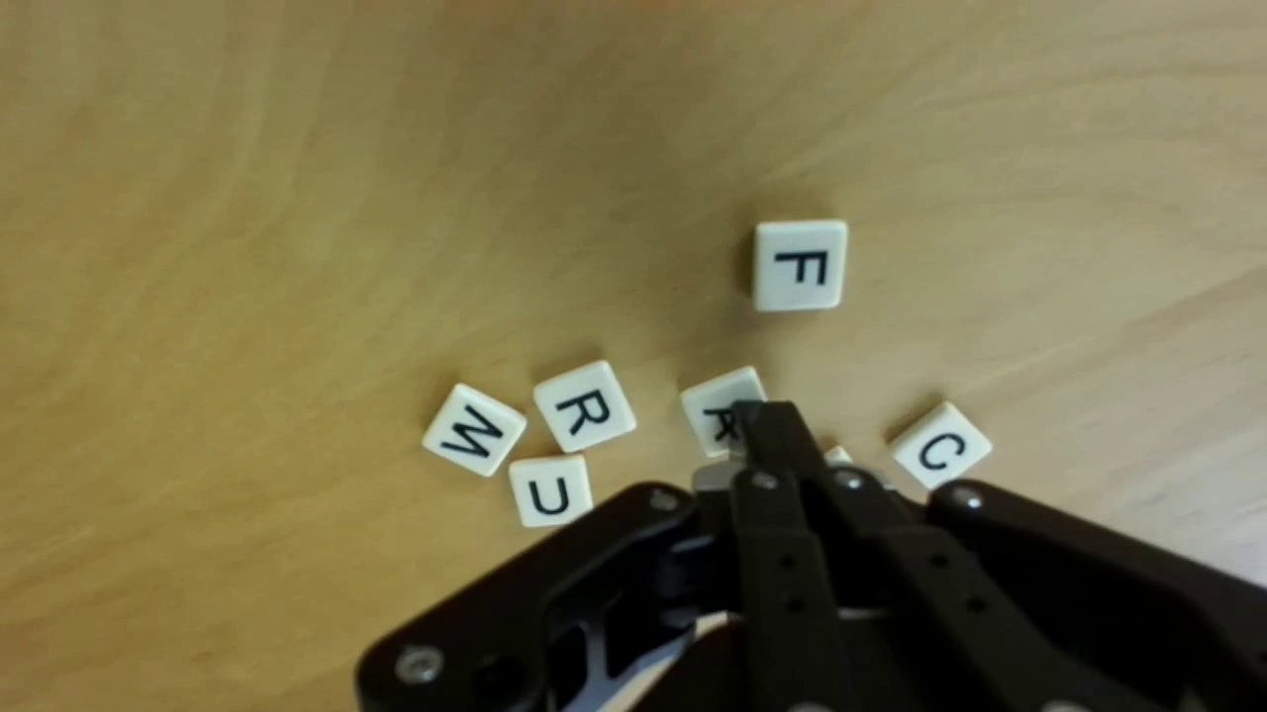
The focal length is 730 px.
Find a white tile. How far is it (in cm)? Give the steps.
Position in the image: (582, 403)
Edges: (546, 422), (623, 392)
Span in pixels = √((623 - 546)² + (422 - 392)²) = 83 px
Physical span ≈ 1.9 cm
Depth = focal length × physical span / span in pixels = 730 × 1.9 / 83 = 16.7 cm
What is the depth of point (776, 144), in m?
0.14
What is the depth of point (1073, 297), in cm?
16.3
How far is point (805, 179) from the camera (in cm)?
14.6
